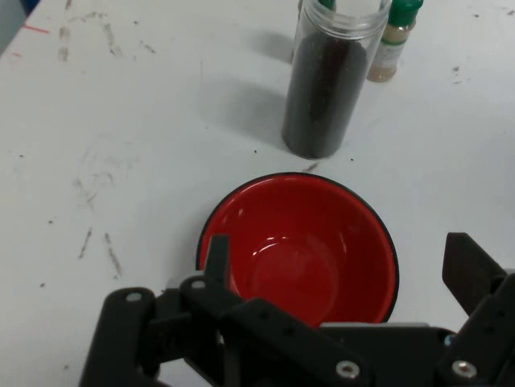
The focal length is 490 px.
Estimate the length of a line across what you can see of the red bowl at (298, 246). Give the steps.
True span: about 15.3 cm
Edge pixels: (215, 208), (398, 285)
Apparent span = sqrt((398 - 215)^2 + (285 - 208)^2) = 199 px
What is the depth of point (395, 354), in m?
0.108
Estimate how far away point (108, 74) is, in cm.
53.2
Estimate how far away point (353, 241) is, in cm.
40.9
